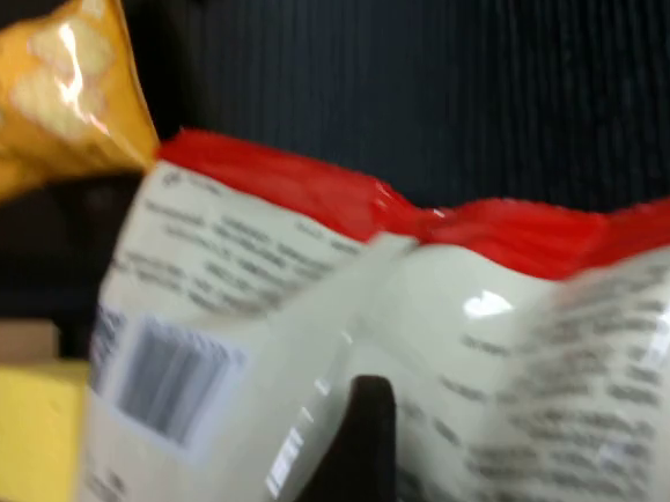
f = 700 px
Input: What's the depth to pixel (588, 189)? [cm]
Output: 17.5cm
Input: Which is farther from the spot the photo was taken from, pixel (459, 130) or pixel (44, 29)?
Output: Pixel (44, 29)
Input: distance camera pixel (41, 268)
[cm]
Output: 26.0cm
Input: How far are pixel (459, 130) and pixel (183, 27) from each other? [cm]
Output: 10.7cm
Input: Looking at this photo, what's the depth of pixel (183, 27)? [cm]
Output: 23.9cm
